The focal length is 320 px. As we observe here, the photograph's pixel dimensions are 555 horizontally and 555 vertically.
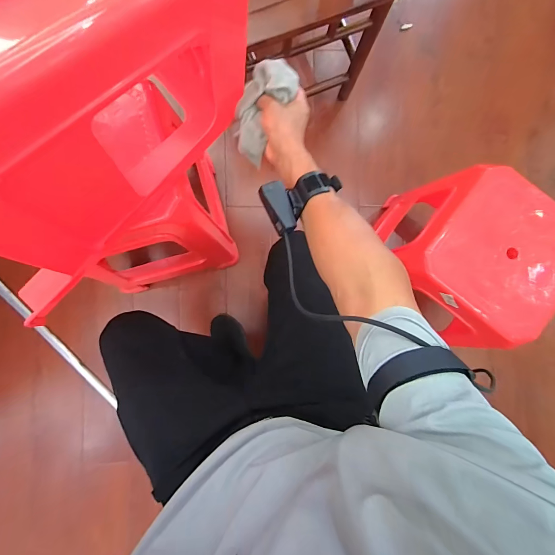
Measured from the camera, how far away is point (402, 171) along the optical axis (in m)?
0.994

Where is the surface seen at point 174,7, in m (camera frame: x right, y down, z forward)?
(-0.093, -0.244, 0.287)

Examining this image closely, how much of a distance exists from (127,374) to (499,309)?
698 mm

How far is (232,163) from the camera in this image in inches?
39.95

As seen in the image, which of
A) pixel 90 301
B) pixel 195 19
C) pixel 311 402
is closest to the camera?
pixel 195 19

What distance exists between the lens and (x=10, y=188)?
0.272m

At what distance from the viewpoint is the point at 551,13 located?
117.9 centimetres

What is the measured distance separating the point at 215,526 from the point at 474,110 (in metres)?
1.253

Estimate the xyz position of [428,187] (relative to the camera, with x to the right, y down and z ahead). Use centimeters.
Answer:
(37.7, -22.5, 79.6)

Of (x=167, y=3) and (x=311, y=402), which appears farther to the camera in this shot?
(x=311, y=402)

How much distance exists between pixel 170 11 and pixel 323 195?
0.234 m

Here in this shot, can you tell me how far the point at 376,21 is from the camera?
0.768m

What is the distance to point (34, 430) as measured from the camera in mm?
994

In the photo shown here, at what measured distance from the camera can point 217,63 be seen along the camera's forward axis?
382 millimetres

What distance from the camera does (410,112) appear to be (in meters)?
1.100

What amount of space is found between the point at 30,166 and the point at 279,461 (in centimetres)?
37.7

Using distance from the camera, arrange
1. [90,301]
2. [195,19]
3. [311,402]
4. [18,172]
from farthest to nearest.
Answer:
[90,301] > [311,402] > [195,19] > [18,172]

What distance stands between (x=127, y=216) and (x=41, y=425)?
0.928 metres

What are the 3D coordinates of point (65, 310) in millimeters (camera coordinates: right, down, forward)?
(-653, 102, 979)

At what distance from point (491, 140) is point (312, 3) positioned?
2.537 feet

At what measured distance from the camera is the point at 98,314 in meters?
1.017

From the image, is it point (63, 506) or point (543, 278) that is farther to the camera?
point (63, 506)

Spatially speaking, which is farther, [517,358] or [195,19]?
[517,358]
